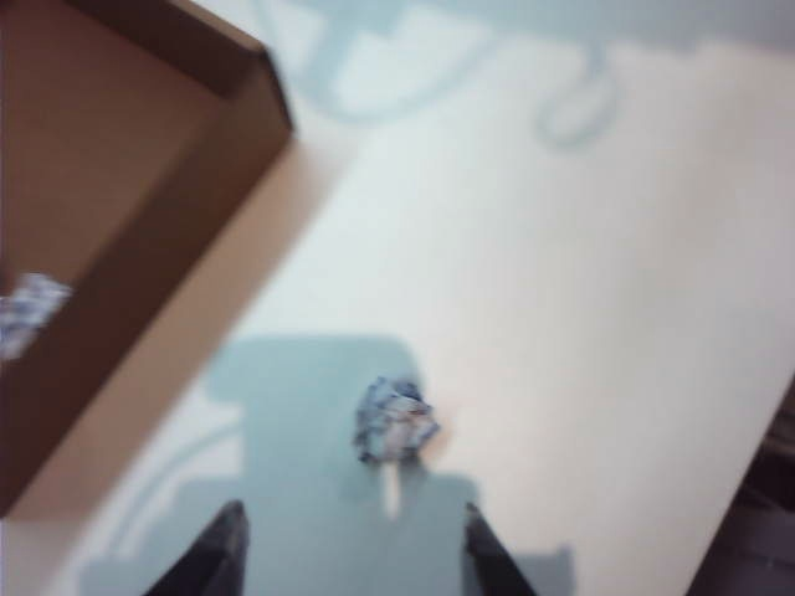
Compared with the fingertips, the loose ball sits off to the side by 0.4 centimeters right.
The along-axis distance from the fingertips to the loose ball works out to 9.9 centimeters.
